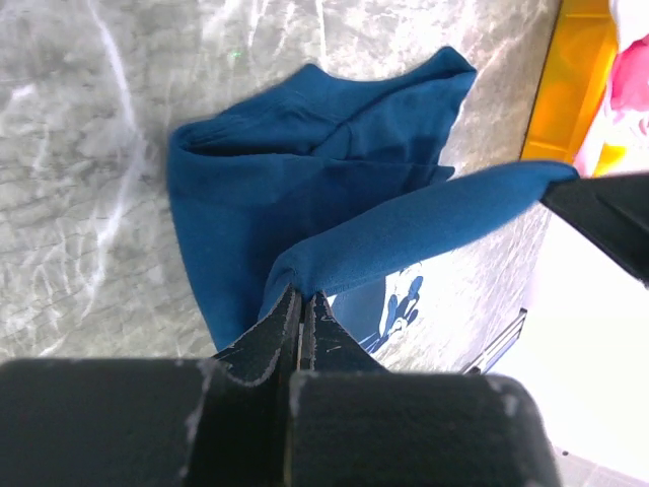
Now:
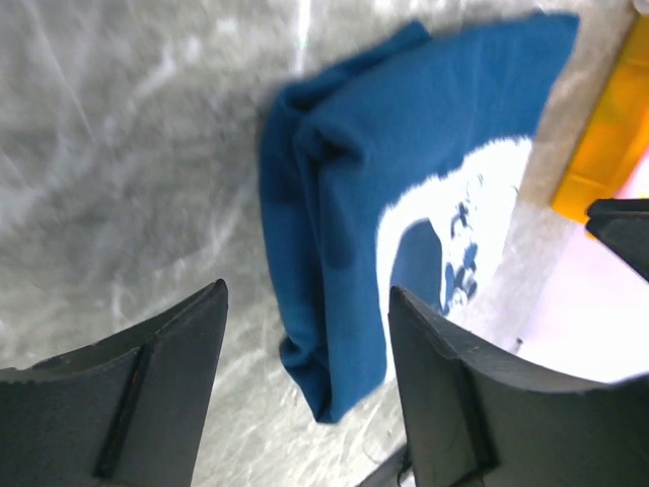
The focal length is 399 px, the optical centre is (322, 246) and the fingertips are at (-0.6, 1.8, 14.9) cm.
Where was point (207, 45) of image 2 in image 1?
[6, 115]
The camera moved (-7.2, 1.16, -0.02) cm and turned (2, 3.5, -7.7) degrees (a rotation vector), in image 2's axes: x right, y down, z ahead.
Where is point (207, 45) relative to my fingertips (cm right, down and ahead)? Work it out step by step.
Same point in image 1: (6, 115)
Lens distortion: small
Corrected for the turn = (6, 115) rotated by (-2, -3.5, 7.7) degrees = (-10, 80)
Disparity in x = -10 - 207 = -217 px
Pixels from centre = -10 - 322 = -332 px
Depth = (focal length * move right - pixels from centre * move ahead) / disparity = (399 * (-7.2) - (-332) * (-0.02)) / (-217) = (-2872.8 - 6.64) / (-217) = -2879.44 / (-217) = 13.3 cm
Right of the camera = (x - centre x) * depth / focal length = (207 - 322) * 13.3 / 399 = -3.8 cm
Down from the camera = (y - centre y) * depth / focal length = (45 - 246) * 13.3 / 399 = -6.7 cm
Offset = (right, down, depth) - fingertips = (-3.8, -6.7, 13.3) - (-0.6, 1.8, 14.9) = (-3.2, -8.5, -1.6) cm
Would the fingertips close on that exact spot? no
